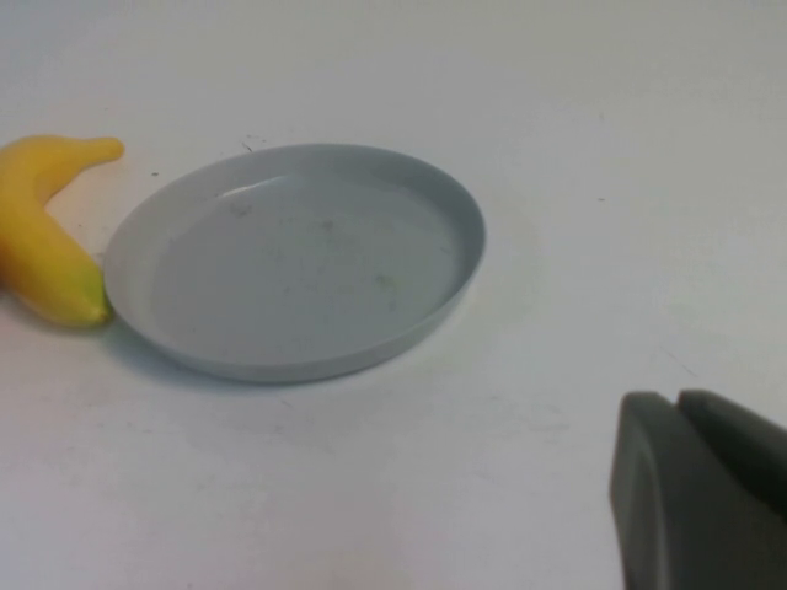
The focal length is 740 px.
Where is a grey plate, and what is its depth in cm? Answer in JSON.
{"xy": [296, 263], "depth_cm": 39.7}
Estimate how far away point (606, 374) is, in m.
0.332
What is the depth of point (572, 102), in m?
0.540
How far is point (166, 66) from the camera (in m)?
0.608
